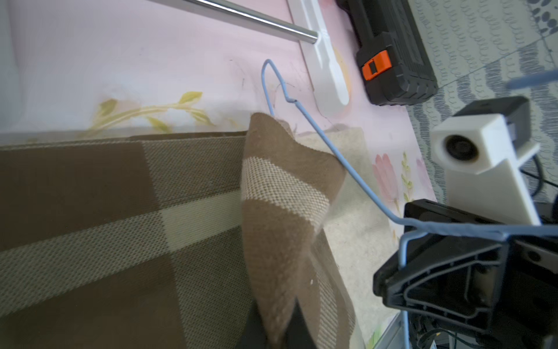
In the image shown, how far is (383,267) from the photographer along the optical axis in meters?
0.14

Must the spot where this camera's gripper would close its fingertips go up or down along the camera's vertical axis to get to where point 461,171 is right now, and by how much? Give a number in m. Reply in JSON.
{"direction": "up", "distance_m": 0.050}

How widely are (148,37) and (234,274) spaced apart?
242mm

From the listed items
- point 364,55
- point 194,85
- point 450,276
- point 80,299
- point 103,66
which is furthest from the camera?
point 364,55

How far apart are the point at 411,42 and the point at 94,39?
0.63 metres

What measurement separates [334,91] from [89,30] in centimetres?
29.9

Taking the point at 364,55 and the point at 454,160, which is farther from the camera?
the point at 364,55

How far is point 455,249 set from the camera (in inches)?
5.12

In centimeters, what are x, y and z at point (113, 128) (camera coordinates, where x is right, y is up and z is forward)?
(-14.3, 3.4, 17.3)

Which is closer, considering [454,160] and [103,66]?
[454,160]

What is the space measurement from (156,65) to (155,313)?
213 millimetres

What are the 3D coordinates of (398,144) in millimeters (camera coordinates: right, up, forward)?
(313, 60, 498)

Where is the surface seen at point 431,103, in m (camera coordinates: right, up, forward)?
(0.482, 0.191, 0.600)

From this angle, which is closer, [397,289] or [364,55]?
[397,289]

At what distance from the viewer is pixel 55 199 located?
123 mm

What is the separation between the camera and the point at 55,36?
164 millimetres

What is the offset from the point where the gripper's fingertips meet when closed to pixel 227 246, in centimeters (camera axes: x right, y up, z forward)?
(-4.3, -1.4, 8.1)

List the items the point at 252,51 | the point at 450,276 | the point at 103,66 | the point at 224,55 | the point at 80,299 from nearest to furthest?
1. the point at 80,299
2. the point at 450,276
3. the point at 103,66
4. the point at 224,55
5. the point at 252,51

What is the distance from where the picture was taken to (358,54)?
17.81 inches

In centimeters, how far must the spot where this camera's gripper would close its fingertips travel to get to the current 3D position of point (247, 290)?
10.0

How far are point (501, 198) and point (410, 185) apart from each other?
0.40m

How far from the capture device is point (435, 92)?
21.43 inches

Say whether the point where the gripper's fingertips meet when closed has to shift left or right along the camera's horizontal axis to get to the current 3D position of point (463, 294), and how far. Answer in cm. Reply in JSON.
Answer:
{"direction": "right", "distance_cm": 13.5}

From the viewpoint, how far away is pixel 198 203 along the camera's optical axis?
0.17m

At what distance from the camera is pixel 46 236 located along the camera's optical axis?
0.388ft

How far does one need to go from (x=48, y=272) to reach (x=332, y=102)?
1.143ft

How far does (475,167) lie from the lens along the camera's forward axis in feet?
0.42
